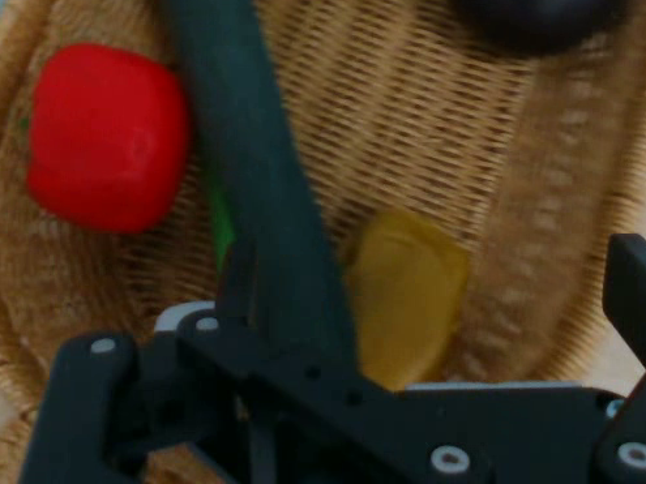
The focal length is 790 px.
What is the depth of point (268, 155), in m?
0.295
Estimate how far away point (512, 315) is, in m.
0.323
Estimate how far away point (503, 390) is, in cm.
11.8
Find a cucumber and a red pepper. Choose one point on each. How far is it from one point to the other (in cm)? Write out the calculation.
Cucumber: at (215, 52), depth ≈ 31.2 cm
Red pepper: at (103, 138), depth ≈ 31.2 cm
Gap across the image ≈ 5.6 cm
Depth gap = 31.2 − 31.2 = 0.0 cm
Total distance = √(gap across the image² + depth gap²) = √(5.6² + 0.0²) = 5.6 cm
